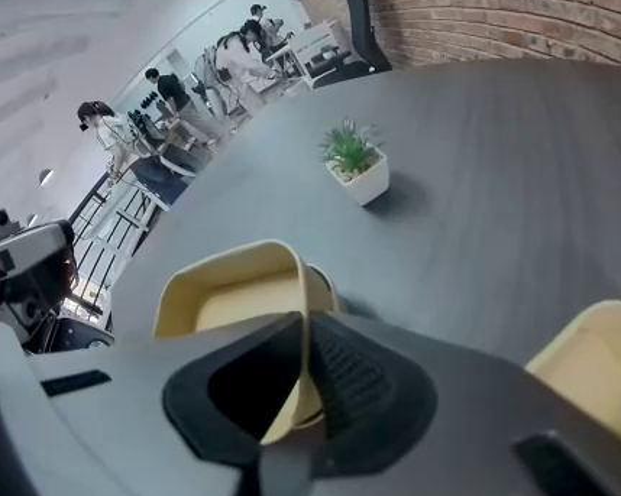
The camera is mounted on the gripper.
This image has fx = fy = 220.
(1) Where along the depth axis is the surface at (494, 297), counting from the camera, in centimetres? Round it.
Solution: ~13cm
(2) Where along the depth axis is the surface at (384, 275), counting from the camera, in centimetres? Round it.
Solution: ~19cm
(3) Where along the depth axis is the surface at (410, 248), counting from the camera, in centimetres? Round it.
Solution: ~19cm
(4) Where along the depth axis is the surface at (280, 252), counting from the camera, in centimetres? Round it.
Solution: ~15cm
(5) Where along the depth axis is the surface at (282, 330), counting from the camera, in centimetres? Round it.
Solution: ~10cm
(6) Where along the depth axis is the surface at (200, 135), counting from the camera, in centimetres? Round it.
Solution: ~390cm
